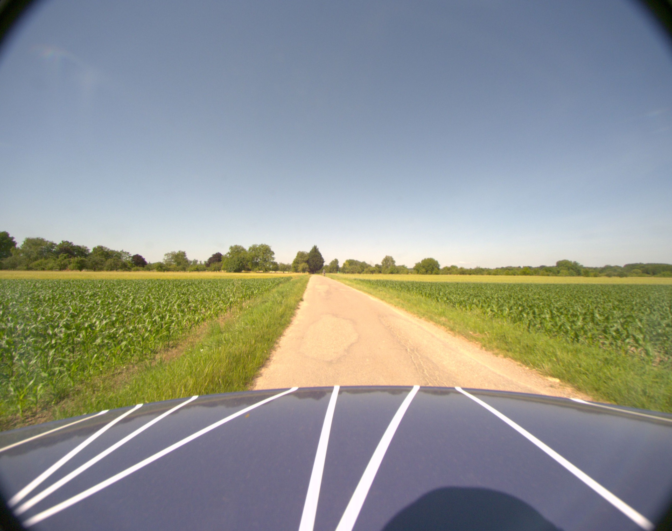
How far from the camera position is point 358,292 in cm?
1606

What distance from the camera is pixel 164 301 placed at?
413 inches

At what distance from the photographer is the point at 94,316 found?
722 centimetres

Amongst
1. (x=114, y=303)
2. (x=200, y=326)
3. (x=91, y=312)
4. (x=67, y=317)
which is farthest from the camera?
(x=114, y=303)

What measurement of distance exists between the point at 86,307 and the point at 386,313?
11159 mm

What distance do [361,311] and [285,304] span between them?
2.81 metres

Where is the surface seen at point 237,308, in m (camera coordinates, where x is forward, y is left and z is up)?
(8.95, 3.78, -1.52)

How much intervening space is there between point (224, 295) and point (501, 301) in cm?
1417

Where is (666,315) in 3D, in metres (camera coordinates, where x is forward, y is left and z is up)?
(9.75, -13.60, -1.96)

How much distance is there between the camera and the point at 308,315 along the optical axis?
26.0 ft

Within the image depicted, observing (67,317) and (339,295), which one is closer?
(67,317)

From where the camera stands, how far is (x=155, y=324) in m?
6.03

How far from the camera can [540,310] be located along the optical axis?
9.73 meters

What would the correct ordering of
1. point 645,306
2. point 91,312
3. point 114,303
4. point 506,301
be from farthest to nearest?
1. point 645,306
2. point 506,301
3. point 114,303
4. point 91,312

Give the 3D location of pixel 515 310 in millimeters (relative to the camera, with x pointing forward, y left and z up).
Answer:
(8588, -6474, -1535)

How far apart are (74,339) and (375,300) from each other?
33.3 feet

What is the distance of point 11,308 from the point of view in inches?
369

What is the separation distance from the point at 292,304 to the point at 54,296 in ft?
42.6

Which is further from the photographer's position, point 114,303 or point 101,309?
point 114,303

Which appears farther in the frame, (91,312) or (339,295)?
(339,295)

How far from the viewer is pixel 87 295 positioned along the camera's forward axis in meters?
12.6

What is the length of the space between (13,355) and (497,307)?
1401 cm

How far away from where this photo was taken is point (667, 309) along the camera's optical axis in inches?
425
